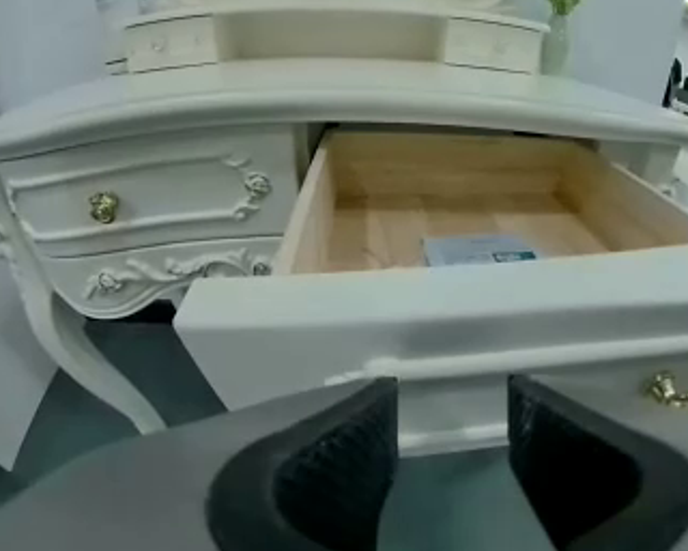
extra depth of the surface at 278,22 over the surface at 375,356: 350 mm
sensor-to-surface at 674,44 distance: 409 mm
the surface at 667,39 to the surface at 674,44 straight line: 35 mm
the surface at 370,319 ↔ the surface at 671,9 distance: 1056 mm
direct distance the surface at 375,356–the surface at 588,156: 349 mm
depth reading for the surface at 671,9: 354 mm
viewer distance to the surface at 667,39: 407 mm
